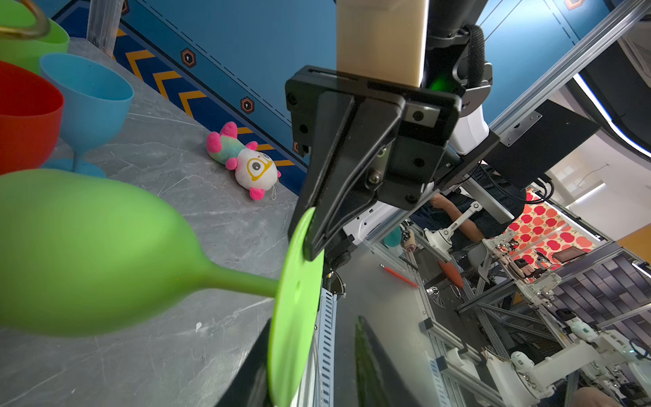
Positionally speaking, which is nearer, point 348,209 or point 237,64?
point 348,209

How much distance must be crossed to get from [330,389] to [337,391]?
0.052 feet

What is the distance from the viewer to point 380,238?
2.895 feet

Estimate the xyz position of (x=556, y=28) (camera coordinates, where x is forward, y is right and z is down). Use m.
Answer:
(0.551, 0.575, -0.387)

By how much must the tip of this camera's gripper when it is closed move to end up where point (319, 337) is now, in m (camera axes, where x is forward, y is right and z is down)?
(0.365, 0.002, 0.210)

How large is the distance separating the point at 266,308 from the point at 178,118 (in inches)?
20.53

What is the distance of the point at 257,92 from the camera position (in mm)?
686

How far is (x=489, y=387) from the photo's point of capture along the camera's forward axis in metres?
0.71

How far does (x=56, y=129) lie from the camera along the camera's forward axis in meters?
0.24

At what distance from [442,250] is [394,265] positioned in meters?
0.60

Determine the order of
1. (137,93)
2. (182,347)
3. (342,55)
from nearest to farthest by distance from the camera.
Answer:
(342,55)
(182,347)
(137,93)

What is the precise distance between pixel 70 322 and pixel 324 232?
11.6 cm

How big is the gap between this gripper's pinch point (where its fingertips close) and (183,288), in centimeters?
6.9

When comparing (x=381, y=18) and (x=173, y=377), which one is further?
(x=173, y=377)

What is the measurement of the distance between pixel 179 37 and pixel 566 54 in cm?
101.6

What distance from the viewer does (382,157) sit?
13.7 cm

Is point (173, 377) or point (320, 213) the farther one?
point (173, 377)

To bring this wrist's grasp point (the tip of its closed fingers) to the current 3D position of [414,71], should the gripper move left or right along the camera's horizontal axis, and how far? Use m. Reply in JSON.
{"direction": "right", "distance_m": 0.051}

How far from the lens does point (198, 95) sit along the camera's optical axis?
702 millimetres

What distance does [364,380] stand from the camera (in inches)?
3.05

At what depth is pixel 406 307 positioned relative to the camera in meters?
0.74

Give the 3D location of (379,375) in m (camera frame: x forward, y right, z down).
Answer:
(0.065, 0.017, 0.047)

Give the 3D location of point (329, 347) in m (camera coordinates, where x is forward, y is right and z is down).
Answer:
(0.458, 0.020, 0.278)

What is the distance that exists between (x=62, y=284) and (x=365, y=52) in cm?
17.2

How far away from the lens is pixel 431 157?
141 mm

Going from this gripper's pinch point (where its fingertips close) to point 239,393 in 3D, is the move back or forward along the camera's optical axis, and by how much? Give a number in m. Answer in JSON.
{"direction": "back", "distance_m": 0.037}

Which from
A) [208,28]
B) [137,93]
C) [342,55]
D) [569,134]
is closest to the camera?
[342,55]
